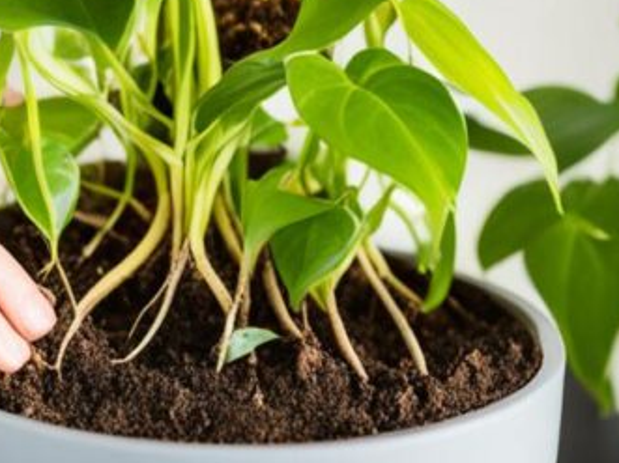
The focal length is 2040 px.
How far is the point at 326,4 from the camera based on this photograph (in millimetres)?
717

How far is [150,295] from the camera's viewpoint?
2.71 feet

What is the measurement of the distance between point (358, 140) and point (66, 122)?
0.86 ft

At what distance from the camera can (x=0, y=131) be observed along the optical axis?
81 centimetres

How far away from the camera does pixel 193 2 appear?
2.58 feet

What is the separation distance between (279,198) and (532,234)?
0.23 meters

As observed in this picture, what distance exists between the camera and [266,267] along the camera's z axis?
0.80m

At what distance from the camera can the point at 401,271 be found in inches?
35.9

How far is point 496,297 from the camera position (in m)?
0.88

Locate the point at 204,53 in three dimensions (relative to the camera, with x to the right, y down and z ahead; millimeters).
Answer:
(-42, -71, 814)

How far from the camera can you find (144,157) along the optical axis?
2.89ft

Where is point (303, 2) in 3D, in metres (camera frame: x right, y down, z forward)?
(0.00, -0.08, 0.73)

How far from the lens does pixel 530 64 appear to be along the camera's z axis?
1904 mm

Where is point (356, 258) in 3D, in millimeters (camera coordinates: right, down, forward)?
(19, 11, 869)

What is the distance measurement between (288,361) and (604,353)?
0.20 meters

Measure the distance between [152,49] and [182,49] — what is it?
4 cm

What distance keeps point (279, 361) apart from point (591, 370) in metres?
0.20
